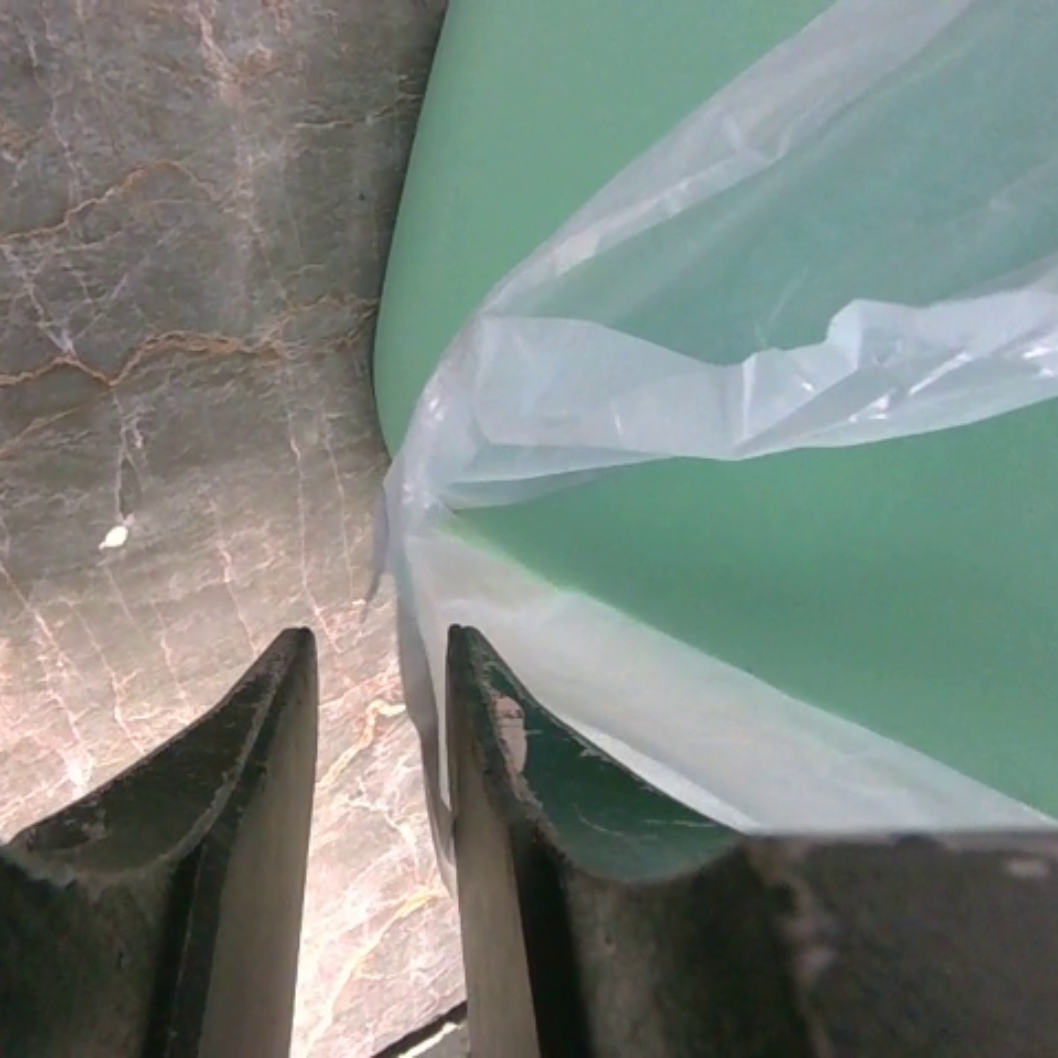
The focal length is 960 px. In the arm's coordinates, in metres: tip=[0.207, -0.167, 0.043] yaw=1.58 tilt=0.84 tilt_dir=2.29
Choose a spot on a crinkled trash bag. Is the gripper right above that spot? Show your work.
Crinkled trash bag: pixel (1019, 164)
Where the gripper would land: (246, 576)
Error right in the image: about 0.034 m
Error up in the image: about 0.072 m
Image right, in the arm's axes = (cos(yaw), sin(yaw)) = (cos(1.58), sin(1.58)) = (-0.009, 1.000)
Image up, in the arm's axes = (-sin(yaw), cos(yaw)) = (-1.000, -0.009)
Move = error right * image right + error up * image up = 0.034 * (-0.009, 1.000) + 0.072 * (-1.000, -0.009) = (-0.072, 0.033) m
Target = tip + move = (0.207, -0.167) + (-0.072, 0.033) = (0.135, -0.134) m
Length of the move = sqrt((-0.072)^2 + 0.033^2) = 0.079 m
Lined up (within 0.02 m)? 0.079 >= 0.02, so no
